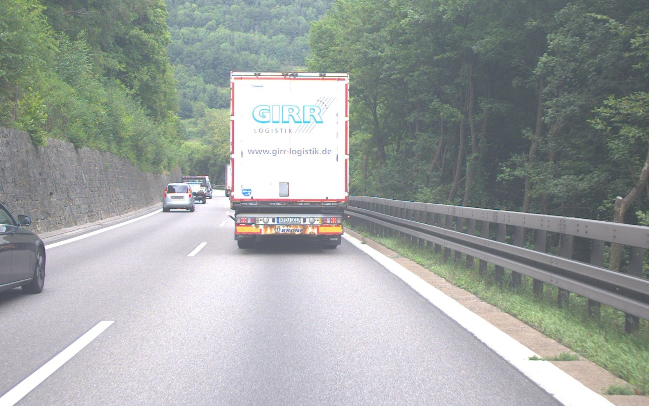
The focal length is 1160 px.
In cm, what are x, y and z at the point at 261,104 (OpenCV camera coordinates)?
(-127, -195, 2417)

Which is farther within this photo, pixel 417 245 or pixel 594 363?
pixel 417 245

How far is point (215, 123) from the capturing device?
24318 mm

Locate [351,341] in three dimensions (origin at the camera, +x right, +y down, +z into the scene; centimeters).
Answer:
(29, 143, 1166)

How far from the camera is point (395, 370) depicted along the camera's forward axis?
9774mm

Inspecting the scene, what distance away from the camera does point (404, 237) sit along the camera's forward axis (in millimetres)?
31863

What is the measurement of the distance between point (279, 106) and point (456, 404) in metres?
16.3

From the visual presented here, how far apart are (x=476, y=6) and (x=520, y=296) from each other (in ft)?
74.7

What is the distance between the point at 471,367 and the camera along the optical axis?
9866 millimetres

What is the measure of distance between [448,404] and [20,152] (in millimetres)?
25592

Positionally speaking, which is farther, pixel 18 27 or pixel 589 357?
pixel 18 27

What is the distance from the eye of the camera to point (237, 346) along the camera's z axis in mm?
11247

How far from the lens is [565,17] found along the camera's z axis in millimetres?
28438

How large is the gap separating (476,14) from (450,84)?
1309 centimetres

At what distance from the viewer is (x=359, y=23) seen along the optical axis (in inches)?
2391

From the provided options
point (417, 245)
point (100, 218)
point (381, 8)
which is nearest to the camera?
point (417, 245)

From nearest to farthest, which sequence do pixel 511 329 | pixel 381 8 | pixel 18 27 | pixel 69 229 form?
pixel 511 329 < pixel 18 27 < pixel 69 229 < pixel 381 8

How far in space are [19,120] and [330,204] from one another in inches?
506

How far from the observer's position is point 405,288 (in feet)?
58.0

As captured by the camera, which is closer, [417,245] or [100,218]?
[417,245]

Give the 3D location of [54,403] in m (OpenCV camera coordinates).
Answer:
(-1.92, 1.46, 8.32)

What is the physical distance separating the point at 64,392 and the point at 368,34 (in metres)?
54.7

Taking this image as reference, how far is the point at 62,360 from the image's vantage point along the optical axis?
10312 mm
